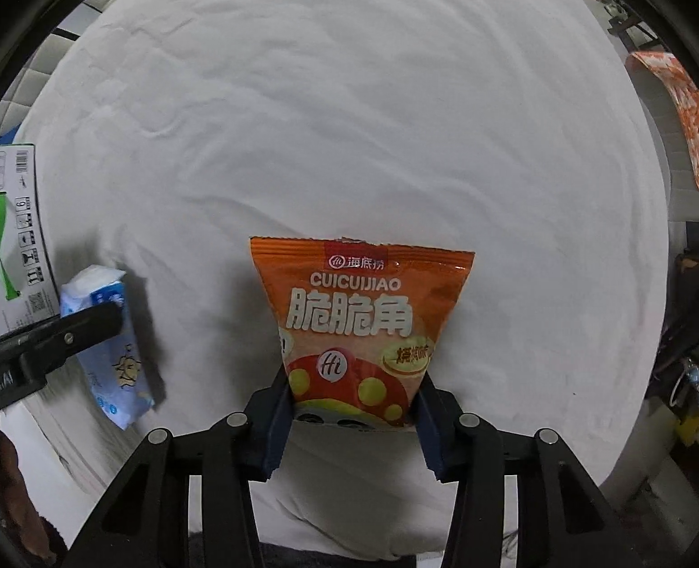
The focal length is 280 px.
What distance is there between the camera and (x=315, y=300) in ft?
0.274

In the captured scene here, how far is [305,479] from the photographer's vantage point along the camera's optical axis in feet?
0.566

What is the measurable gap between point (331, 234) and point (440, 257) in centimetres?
6.1

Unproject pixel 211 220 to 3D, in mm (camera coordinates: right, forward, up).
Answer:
(-72, 130, 34)

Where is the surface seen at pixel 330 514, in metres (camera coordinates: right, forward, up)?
(-0.019, 0.185, -0.208)

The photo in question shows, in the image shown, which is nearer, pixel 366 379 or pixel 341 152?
pixel 366 379

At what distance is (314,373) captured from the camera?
3.42 inches

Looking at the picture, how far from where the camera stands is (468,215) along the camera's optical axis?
11.8cm

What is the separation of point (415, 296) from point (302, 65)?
0.405 feet

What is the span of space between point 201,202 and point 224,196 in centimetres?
1.5

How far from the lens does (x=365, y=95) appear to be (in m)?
0.107

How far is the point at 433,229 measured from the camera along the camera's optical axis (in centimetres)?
12.2

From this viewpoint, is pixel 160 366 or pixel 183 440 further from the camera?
pixel 160 366

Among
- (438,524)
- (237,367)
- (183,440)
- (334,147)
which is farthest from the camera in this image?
(438,524)

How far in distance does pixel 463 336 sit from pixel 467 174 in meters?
0.081

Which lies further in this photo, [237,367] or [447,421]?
[237,367]

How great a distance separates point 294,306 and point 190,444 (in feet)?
0.185

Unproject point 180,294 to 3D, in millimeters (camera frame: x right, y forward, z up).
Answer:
(-101, 143, -6)

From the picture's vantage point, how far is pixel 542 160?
10.6cm

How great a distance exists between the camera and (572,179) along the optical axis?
10.5cm

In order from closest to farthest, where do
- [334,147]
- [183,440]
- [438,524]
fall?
[183,440], [334,147], [438,524]

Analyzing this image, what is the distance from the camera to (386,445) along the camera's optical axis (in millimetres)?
155

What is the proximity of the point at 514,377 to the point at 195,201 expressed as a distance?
20.8 cm
